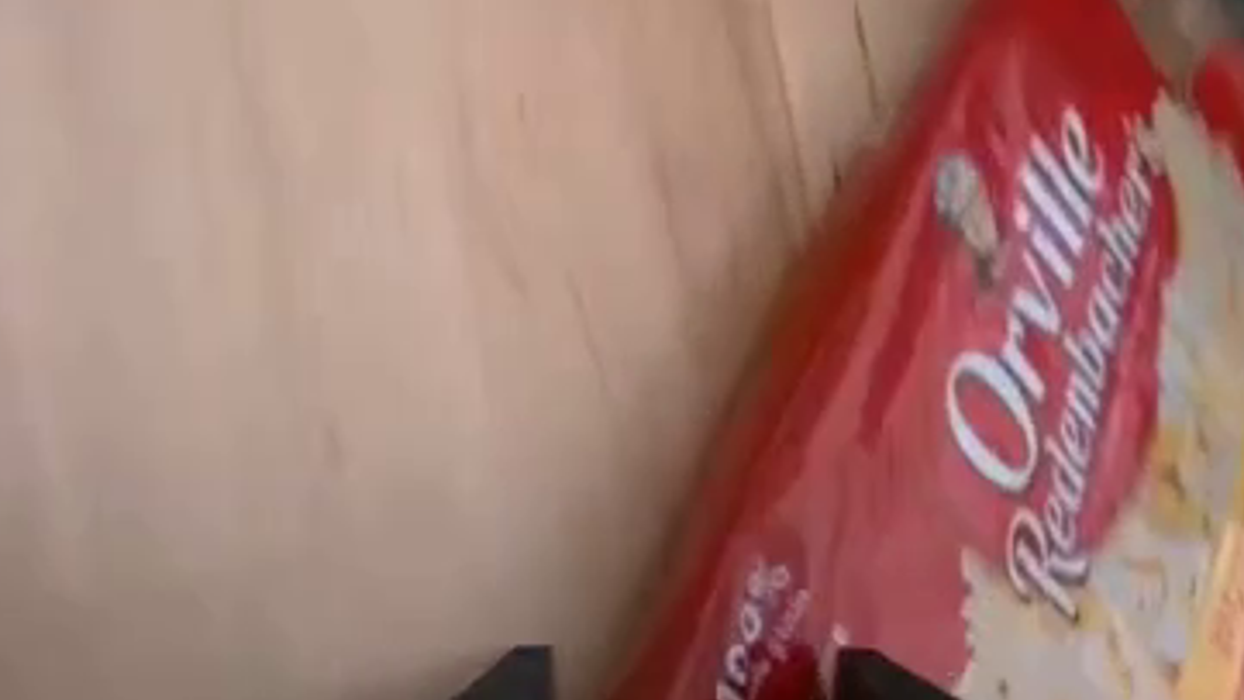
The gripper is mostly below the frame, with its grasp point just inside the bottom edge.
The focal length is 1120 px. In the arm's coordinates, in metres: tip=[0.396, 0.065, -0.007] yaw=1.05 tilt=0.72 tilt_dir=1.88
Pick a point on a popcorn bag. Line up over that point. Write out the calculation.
Popcorn bag: pixel (1025, 470)
Where the gripper would land: (709, 687)
Gap right in the picture ≈ 0.040 m
Gap up in the picture ≈ 0.024 m
Picture right, in the arm's axes = (cos(yaw), sin(yaw)) = (cos(1.05), sin(1.05)) = (0.498, 0.867)
Picture up, in the arm's axes = (-sin(yaw), cos(yaw)) = (-0.867, 0.498)
Move = gap right × picture right + gap up × picture up = 0.040 × (0.498, 0.867) + 0.024 × (-0.867, 0.498) = (-0.001, 0.047) m
Goal = tip + move = (0.396, 0.065) + (-0.001, 0.047) = (0.395, 0.112) m
Distance to move = √((-0.001)² + 0.047²) = 0.047 m
Lined up already (within 0.02 m)? 0.047 ≥ 0.02, so no
